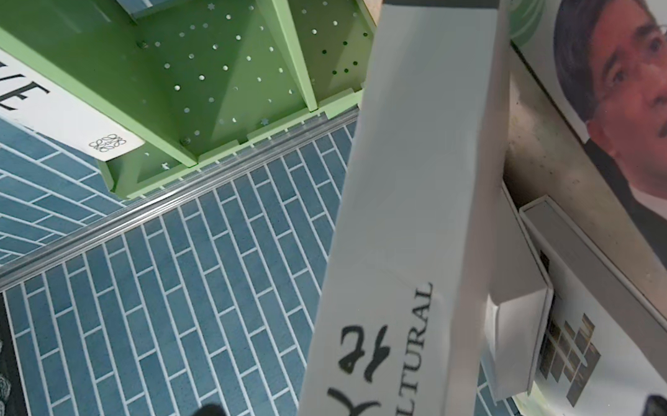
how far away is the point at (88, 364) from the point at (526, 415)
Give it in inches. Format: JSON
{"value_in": 33.7}
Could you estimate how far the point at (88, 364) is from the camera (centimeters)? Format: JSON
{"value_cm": 98.1}
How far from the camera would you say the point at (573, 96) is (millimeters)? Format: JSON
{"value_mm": 163}
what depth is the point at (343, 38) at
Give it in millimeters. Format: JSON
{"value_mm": 555}
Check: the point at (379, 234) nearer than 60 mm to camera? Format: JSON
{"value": false}
